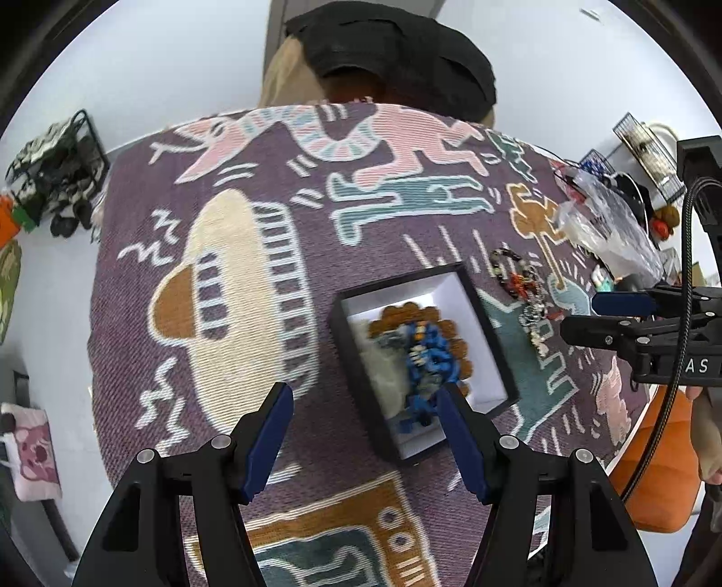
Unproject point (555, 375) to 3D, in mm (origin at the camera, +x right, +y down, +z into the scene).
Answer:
(226, 73, 265)

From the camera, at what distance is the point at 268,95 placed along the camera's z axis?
0.393 meters

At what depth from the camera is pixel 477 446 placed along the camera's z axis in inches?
2.96

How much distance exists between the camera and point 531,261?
317 mm

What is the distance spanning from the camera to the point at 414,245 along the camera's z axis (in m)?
0.270

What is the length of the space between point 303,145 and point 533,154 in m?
0.472

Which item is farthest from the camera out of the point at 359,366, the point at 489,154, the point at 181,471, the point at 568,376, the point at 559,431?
the point at 489,154

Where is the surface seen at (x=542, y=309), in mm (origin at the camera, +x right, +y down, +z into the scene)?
(212, -5, 282)

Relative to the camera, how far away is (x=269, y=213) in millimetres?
242

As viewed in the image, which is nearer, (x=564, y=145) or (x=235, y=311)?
(x=235, y=311)

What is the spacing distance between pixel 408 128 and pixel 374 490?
1.414 feet

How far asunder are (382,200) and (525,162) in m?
0.366

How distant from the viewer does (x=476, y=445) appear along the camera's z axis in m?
0.076

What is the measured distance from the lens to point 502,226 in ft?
1.059

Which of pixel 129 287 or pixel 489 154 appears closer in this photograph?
pixel 129 287

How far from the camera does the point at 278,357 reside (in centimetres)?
20.2

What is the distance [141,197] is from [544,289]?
49.4cm

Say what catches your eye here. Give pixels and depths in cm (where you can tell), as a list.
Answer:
- pale pouch (383, 375): 17.7 cm
- blue braided bracelet (429, 361)
- purple patterned cloth (252, 171): 25.5 cm
